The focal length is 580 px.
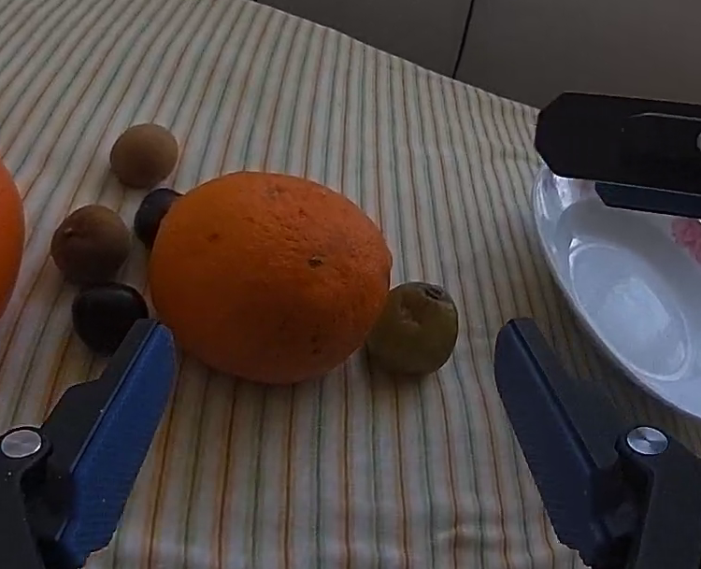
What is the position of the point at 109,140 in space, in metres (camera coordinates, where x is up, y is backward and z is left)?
(0.058, -0.224, 0.103)

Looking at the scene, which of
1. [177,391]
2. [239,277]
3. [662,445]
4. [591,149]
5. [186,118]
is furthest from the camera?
[186,118]

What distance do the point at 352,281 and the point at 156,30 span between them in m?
0.212

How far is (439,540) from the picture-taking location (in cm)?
17.2

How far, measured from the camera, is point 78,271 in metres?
0.175

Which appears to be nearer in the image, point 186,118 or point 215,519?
point 215,519

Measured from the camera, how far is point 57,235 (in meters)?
0.171

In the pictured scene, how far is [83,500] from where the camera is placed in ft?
0.238

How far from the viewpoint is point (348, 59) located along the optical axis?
0.333m

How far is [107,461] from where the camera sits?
0.270 ft

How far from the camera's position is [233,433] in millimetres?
171

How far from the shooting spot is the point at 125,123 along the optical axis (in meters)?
0.234

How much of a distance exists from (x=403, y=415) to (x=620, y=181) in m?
0.117

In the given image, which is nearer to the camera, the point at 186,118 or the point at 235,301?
the point at 235,301

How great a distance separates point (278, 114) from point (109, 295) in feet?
0.491

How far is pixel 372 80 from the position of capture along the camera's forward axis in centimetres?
32.9

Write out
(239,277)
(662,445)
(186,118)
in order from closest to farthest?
(662,445), (239,277), (186,118)

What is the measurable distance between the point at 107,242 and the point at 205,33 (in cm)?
17.8

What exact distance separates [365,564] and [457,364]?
3.58 inches

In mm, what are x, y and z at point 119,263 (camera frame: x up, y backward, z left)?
(5, -182, 77)

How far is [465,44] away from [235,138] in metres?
0.383

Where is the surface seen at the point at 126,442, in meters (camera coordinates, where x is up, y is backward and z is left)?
(-0.028, -0.091, 0.037)

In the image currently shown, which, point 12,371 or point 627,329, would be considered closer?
point 12,371
